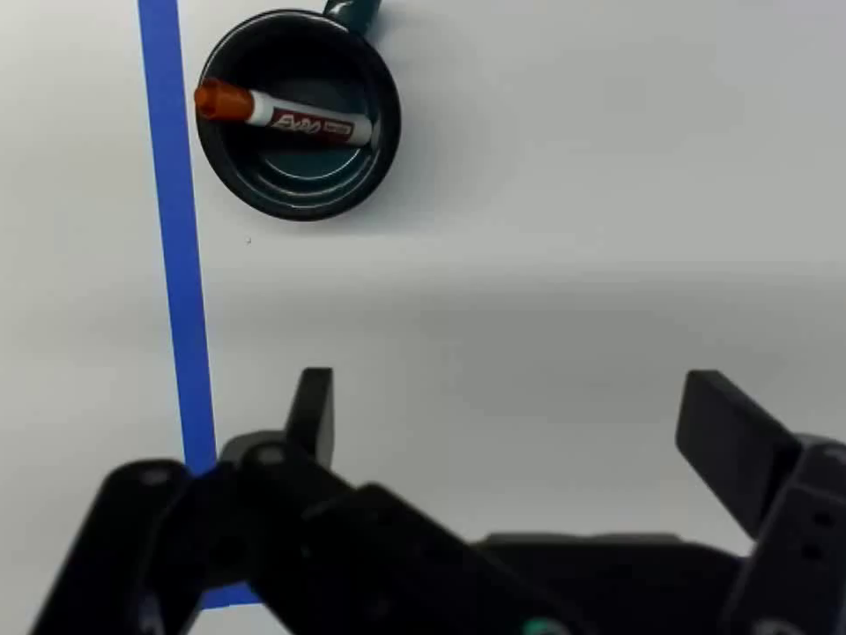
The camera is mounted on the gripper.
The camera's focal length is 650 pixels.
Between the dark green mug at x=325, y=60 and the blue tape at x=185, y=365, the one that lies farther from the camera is the blue tape.
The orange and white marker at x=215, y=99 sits 30.7 centimetres from the camera.
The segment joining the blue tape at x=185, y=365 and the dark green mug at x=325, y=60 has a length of 23.0 centimetres.
